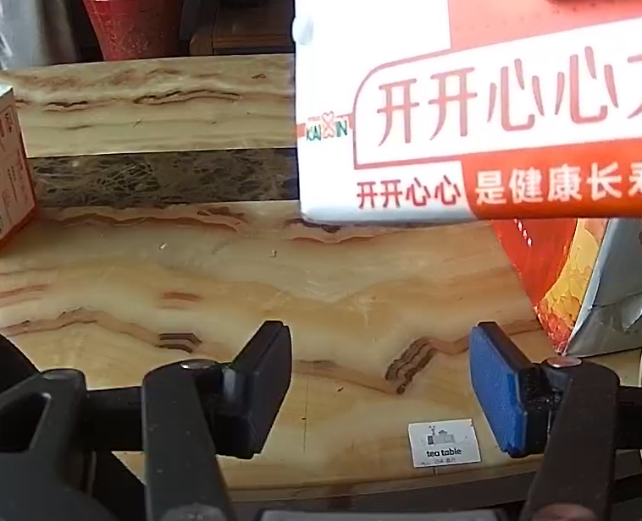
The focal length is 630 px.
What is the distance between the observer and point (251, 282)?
1.672 ft

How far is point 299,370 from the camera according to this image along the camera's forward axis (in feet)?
1.430

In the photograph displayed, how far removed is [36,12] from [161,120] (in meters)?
0.866

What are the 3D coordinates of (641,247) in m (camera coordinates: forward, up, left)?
(0.369, 0.005, -0.206)

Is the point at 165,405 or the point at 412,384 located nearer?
the point at 165,405

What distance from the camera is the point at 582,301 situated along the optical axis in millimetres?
400

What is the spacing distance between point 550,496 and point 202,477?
1.63 inches

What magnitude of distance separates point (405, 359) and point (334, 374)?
5.2cm

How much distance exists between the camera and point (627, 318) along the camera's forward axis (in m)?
0.412

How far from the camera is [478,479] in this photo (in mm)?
363

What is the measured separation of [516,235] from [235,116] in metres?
0.387

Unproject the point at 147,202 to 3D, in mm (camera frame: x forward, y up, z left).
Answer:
(596, 54, 169)

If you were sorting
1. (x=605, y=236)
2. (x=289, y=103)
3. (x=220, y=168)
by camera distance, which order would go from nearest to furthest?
1. (x=605, y=236)
2. (x=220, y=168)
3. (x=289, y=103)

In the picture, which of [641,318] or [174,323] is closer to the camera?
[641,318]

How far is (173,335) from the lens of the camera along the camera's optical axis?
18.09 inches

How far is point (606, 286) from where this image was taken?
0.388 metres

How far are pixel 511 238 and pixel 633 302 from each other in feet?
0.451

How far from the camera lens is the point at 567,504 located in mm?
65

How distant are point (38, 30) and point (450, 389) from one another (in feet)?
4.443

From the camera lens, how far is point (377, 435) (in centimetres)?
39.2

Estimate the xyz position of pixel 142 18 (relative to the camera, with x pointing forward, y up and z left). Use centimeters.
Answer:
(130.8, 53.5, 41.3)

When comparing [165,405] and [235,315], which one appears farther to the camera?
[235,315]

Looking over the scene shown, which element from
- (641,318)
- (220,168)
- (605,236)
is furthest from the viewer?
(220,168)
